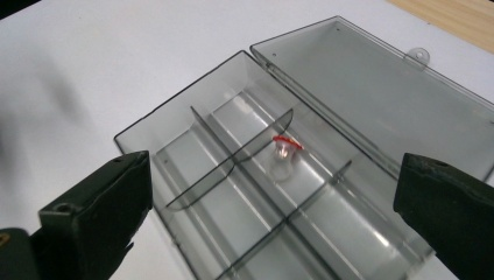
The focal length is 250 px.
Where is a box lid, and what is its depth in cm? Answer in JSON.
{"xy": [395, 106], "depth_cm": 21.4}
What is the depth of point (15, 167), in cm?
24.5
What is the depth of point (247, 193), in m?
0.197
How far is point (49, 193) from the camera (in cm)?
22.6
